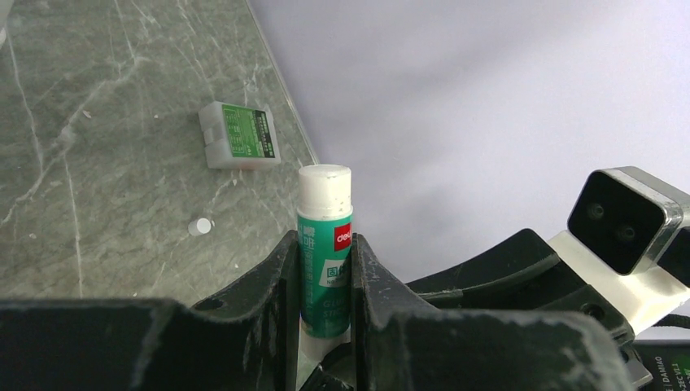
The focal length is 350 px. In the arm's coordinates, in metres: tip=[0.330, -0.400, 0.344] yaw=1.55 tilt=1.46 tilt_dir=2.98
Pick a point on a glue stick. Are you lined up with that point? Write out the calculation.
Glue stick: at (324, 205)
Spot straight below the gripper: (59, 315)
Gap right in the picture ≈ -0.030 m, ignoring height (the point only appears right of the landing spot because of the viewpoint)
Gap up in the picture ≈ -0.005 m, ignoring height (the point only appears above the landing spot because of the viewpoint)
Picture right, in the arm's axes = (cos(yaw), sin(yaw)) = (cos(1.55), sin(1.55)) = (0.021, 1.000)
Picture up, in the arm's axes = (-sin(yaw), cos(yaw)) = (-1.000, 0.021)
Move = gap right × picture right + gap up × picture up = -0.030 × (0.021, 1.000) + (-0.005) × (-1.000, 0.021) = (0.004, -0.030) m
Target = tip + move = (0.330, -0.400) + (0.004, -0.030) = (0.334, -0.430) m
Distance to move = √(0.004² + (-0.030)²) = 0.030 m
Lined up (within 0.02 m)? 0.030 ≥ 0.02, so no
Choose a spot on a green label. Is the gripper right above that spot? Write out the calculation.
Green label: at (245, 120)
Spot straight below the gripper: (59, 315)
Gap right in the picture ≈ 0.116 m
Gap up in the picture ≈ 0.282 m
Picture right, in the arm's axes = (cos(yaw), sin(yaw)) = (cos(1.55), sin(1.55)) = (0.021, 1.000)
Picture up, in the arm's axes = (-sin(yaw), cos(yaw)) = (-1.000, 0.021)
Move = gap right × picture right + gap up × picture up = 0.116 × (0.021, 1.000) + 0.282 × (-1.000, 0.021) = (-0.280, 0.122) m
Target = tip + move = (0.330, -0.400) + (-0.280, 0.122) = (0.050, -0.278) m
Distance to move = √((-0.280)² + 0.122²) = 0.305 m
Lined up (within 0.02 m)? 0.305 ≥ 0.02, so no
